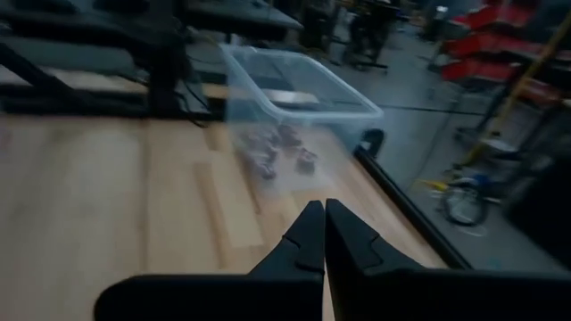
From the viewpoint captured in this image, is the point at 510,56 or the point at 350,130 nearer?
the point at 350,130

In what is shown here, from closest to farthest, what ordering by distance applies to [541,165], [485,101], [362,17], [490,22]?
[541,165] < [490,22] < [485,101] < [362,17]

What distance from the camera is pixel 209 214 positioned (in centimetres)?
38.5

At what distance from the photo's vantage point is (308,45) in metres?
4.553

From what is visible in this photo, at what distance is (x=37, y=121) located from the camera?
454mm

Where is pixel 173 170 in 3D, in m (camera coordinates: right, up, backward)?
(-0.172, -0.013, -0.437)

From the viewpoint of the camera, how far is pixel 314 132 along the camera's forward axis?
388mm

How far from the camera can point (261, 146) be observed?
410mm

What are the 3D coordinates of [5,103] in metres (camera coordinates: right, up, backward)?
(-0.441, 0.092, -0.449)

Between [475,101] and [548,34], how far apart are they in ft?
5.106

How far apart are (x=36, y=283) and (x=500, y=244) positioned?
230.9cm

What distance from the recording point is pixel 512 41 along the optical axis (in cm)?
282.7

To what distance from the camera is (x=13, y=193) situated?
339 mm

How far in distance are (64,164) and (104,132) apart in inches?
3.71

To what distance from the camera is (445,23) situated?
4727 millimetres

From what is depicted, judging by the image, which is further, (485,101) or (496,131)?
(485,101)

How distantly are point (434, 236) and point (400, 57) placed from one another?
222.15 inches

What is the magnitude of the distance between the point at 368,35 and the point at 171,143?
4766mm

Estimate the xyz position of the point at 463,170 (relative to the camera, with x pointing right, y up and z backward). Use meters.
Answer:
(1.460, -0.069, -2.385)

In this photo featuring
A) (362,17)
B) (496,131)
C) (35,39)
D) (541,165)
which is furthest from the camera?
(362,17)

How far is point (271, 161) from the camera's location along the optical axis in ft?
1.337

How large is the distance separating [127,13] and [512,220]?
8.518 feet

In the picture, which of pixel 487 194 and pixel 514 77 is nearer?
pixel 487 194
